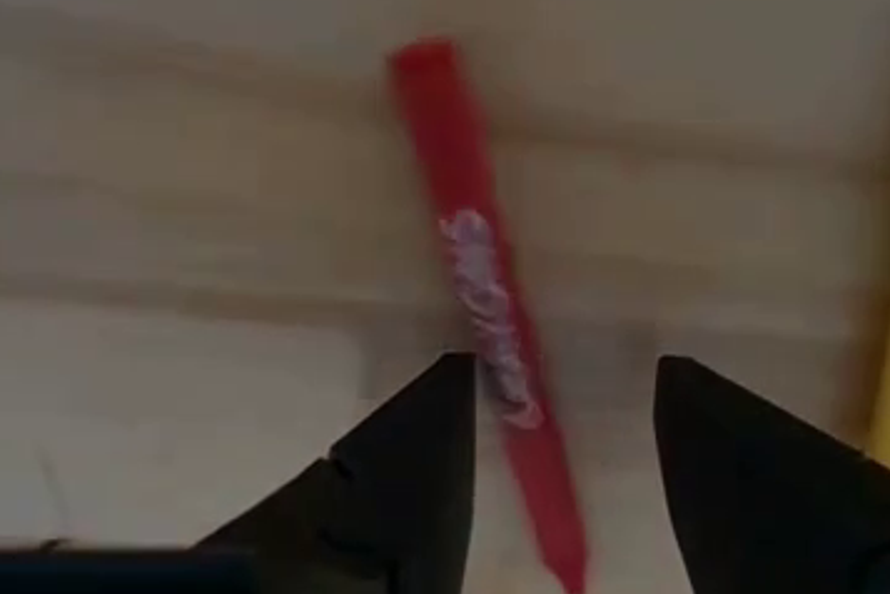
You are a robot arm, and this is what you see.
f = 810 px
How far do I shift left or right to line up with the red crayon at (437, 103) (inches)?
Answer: left by 0.7 inches
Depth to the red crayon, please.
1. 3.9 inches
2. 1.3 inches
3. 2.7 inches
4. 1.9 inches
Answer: 1
